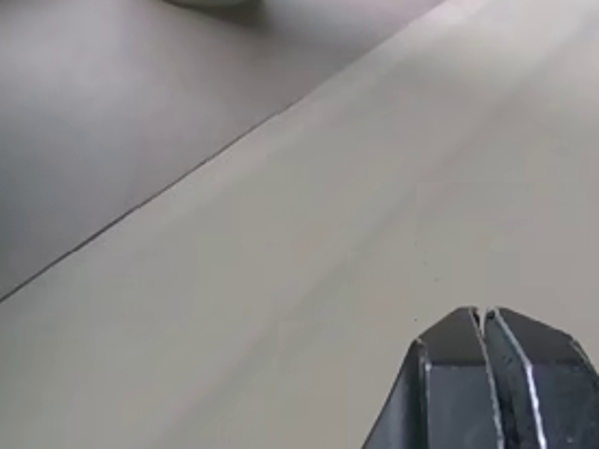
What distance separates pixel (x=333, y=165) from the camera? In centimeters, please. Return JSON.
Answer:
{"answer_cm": 33.6}
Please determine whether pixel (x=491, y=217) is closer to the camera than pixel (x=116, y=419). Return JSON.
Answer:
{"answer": false}
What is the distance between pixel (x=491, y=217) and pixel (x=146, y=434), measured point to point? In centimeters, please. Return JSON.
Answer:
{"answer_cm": 16.4}
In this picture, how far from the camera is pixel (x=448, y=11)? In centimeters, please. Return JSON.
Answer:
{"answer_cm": 47.5}
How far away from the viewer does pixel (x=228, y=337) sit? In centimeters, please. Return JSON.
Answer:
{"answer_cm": 25.5}
